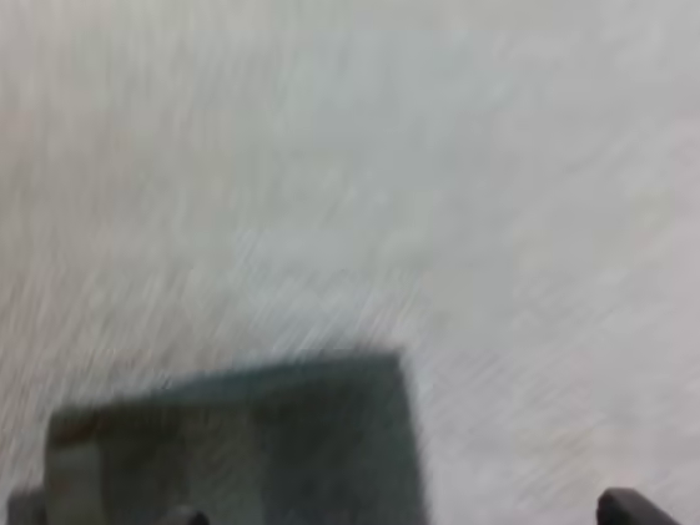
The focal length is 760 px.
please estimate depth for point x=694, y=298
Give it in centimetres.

31.5 cm.

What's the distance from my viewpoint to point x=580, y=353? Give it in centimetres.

30.8 cm.

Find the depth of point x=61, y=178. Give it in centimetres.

29.8 cm.

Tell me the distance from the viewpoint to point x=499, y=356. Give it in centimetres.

30.4 cm.

